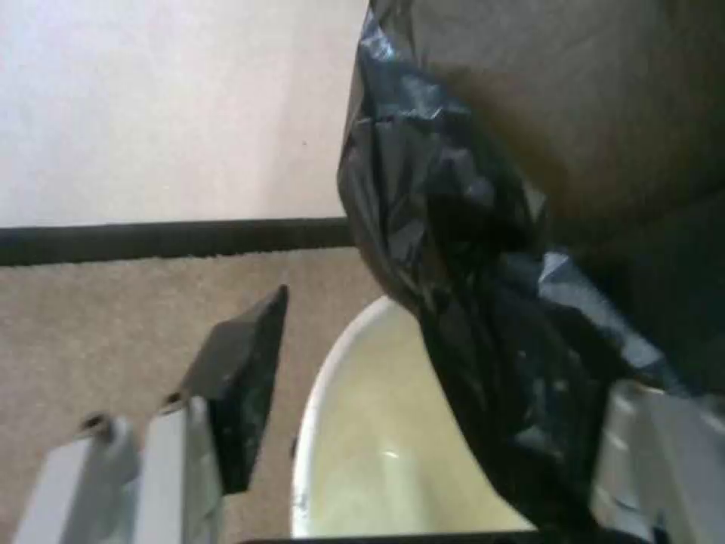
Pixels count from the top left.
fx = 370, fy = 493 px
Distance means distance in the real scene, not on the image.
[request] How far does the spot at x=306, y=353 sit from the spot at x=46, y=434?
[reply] ~0.32 meters
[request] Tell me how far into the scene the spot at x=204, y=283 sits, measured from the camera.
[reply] ~0.55 meters
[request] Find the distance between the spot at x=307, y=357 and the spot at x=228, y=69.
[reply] ~0.31 meters
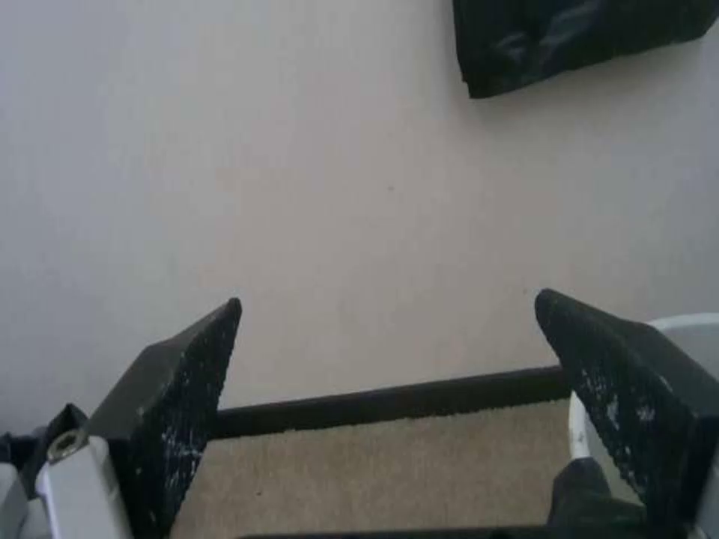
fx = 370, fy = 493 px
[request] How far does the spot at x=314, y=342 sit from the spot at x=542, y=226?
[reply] ~0.38 meters
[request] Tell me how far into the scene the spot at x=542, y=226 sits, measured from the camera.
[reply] ~0.52 meters
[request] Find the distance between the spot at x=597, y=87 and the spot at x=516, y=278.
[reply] ~0.21 meters
